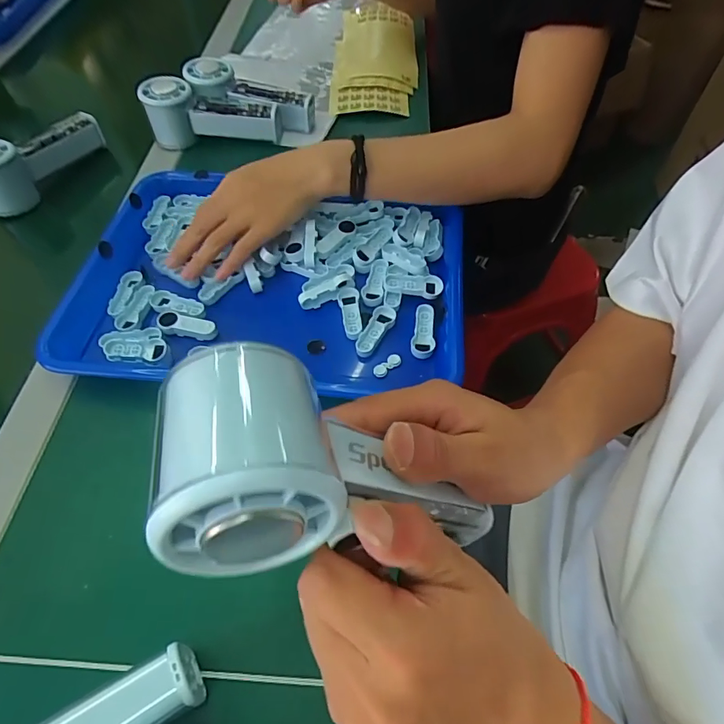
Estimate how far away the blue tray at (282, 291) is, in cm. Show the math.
Opposite edges: (45, 324), (464, 359)
Actual size ≈ 38.0 cm
Size in pixels = √((464 − 45)² + (359 − 324)²) = 420 px
Focal length ≈ 450 px
Distance = focal length × actual size / size in pixels = 450 × 38.0 / 420 = 40.7 cm
